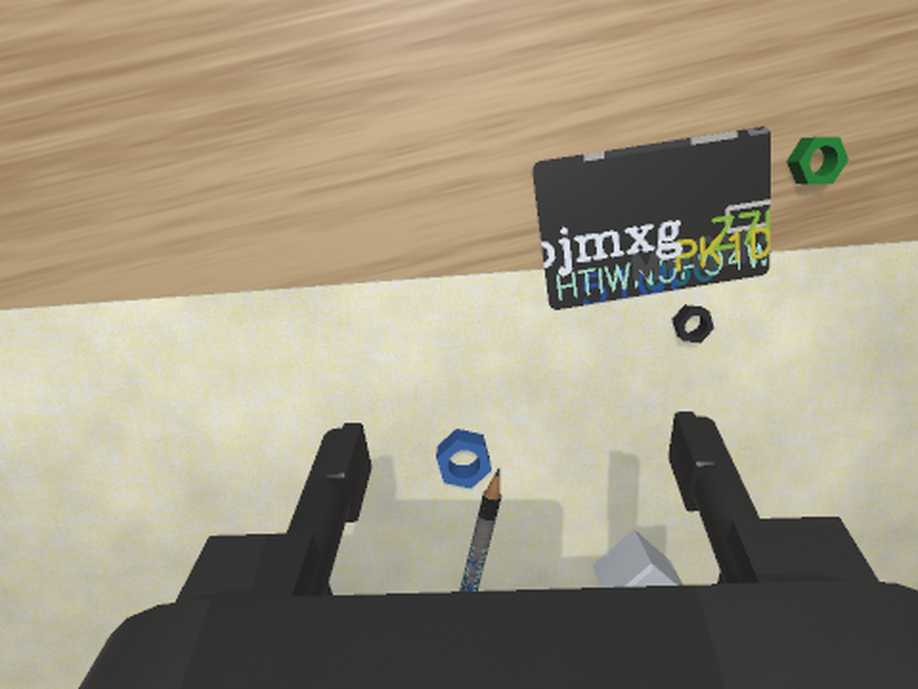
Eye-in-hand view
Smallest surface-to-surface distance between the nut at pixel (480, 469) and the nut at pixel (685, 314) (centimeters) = 9
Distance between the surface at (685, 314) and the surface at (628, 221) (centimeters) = 4
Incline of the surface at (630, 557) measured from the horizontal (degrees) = 90
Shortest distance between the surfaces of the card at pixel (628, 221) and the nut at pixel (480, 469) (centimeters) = 6
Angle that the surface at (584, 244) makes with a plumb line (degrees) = 90
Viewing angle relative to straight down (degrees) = 19
